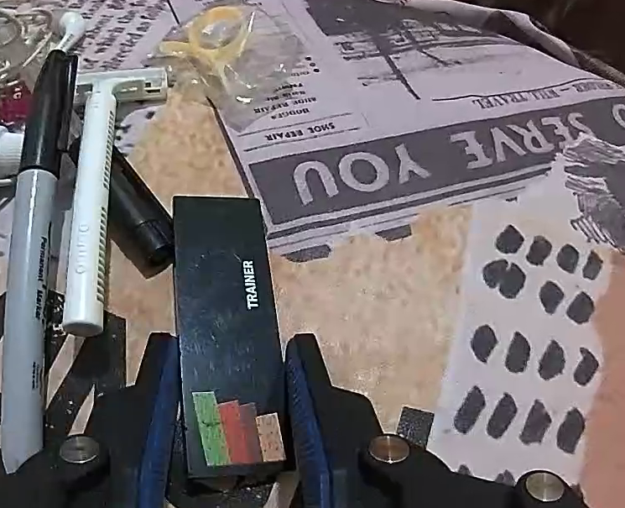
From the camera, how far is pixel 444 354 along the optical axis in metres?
0.131

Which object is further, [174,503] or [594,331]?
[594,331]

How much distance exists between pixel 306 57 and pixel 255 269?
96 millimetres

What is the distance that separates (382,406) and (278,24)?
0.505 ft

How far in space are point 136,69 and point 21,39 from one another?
0.204 feet

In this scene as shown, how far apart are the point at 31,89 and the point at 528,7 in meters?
0.259

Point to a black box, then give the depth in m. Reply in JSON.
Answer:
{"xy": [228, 333], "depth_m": 0.120}

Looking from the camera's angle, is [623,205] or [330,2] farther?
[330,2]

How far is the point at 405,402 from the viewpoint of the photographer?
12.4 cm

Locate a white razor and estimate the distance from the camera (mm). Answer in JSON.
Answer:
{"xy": [94, 216], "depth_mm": 122}

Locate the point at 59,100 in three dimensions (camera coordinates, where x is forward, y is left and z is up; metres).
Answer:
(0.139, 0.076, 0.047)

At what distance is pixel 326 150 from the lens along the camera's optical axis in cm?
16.3

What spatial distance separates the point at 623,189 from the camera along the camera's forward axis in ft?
0.539

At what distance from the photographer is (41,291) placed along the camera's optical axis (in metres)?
0.119

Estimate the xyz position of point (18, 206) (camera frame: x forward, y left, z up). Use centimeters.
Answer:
(12.3, 7.9, 1.2)

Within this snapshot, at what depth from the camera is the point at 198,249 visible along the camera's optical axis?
0.433 ft

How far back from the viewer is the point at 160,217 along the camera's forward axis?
0.459 feet

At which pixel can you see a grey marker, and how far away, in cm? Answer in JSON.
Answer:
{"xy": [35, 258], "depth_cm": 12.0}

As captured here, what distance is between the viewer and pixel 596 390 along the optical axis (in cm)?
12.6

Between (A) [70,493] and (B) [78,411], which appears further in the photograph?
(B) [78,411]
